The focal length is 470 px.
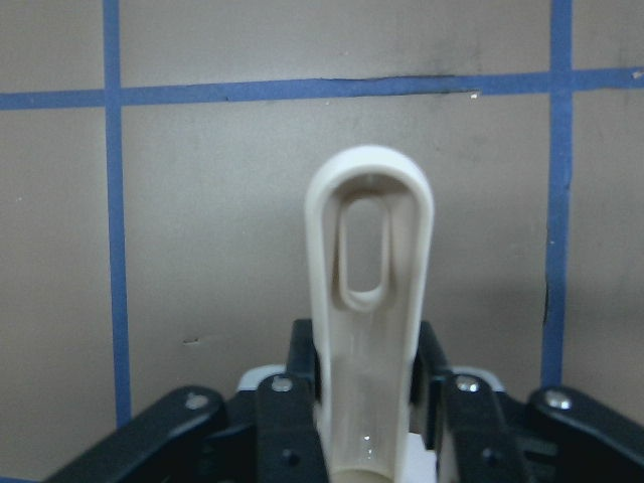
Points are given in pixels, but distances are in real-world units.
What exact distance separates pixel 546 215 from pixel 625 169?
0.043m

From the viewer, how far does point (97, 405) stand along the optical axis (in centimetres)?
28.5

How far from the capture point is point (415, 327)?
0.131 metres

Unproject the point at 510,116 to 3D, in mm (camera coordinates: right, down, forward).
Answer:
(94, -63, 236)

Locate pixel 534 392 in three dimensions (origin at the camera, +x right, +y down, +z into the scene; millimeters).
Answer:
(47, 34, 104)

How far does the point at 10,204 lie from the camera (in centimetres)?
29.2

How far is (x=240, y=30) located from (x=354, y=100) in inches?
3.03

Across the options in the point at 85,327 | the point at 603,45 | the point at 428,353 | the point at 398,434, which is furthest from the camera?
the point at 85,327

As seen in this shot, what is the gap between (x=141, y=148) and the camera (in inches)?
10.83

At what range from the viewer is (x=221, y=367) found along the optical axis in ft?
0.881

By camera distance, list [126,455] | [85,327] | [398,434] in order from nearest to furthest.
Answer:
1. [126,455]
2. [398,434]
3. [85,327]

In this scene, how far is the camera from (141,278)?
27.7cm

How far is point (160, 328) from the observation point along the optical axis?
0.903ft

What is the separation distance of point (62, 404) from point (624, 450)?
0.305 m

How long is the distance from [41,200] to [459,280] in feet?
0.833

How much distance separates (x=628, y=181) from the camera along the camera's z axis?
0.746 ft

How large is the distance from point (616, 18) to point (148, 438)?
26.7 cm

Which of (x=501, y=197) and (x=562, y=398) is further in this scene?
(x=501, y=197)

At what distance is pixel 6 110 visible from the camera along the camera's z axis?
29.1 centimetres

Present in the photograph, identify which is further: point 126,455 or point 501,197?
point 501,197

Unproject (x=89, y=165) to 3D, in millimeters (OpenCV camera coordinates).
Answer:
(-144, -45, 281)

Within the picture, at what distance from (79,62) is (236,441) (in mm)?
267

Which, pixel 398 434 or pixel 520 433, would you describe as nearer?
pixel 520 433
